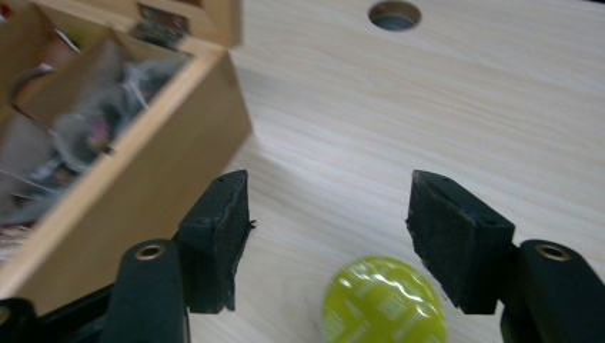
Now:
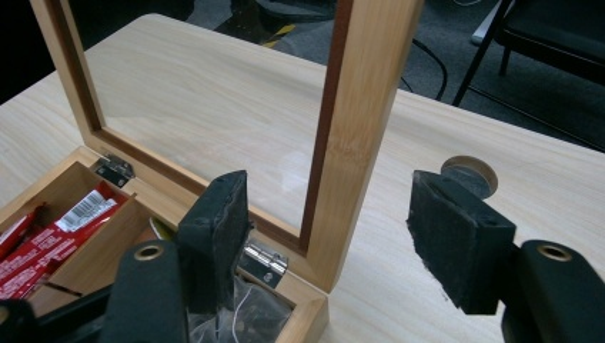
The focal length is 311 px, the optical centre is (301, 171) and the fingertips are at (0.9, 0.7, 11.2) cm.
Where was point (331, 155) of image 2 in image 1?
out of view
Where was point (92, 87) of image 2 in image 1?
out of view
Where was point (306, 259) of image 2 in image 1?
[202, 9]
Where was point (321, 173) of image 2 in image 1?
out of view
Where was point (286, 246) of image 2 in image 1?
[182, 2]
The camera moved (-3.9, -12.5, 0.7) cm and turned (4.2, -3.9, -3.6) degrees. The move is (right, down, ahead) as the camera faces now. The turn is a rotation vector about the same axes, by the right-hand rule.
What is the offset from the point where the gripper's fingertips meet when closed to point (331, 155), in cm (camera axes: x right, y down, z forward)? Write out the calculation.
Same point in image 1: out of view, so can't triangulate
Depth by eye ≈ 12.5 cm
Right of the camera = (x − centre x) × depth / focal length = (331 − 301) × 12.5 / 311 = 1.2 cm
Down from the camera = (y − centre y) × depth / focal length = (155 − 171) × 12.5 / 311 = -0.6 cm
Offset = (right, down, depth) − fingertips = (1.2, -0.6, 12.5) − (0.9, 0.7, 11.2) = (0.3, -1.3, 1.3) cm
Is that point where the fingertips would close? no
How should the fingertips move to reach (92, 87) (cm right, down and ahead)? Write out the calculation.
Same point in image 1: out of view, so can't triangulate
Depth by eye ≈ 21.2 cm
Right of the camera ≈ -14.5 cm
Down from the camera ≈ -5.7 cm
Offset = (right, down, depth) − fingertips = (-14.5, -5.7, 21.2) − (0.9, 0.7, 11.2) = (-15.4, -6.4, 10.0) cm
Is that point where the fingertips would close? no
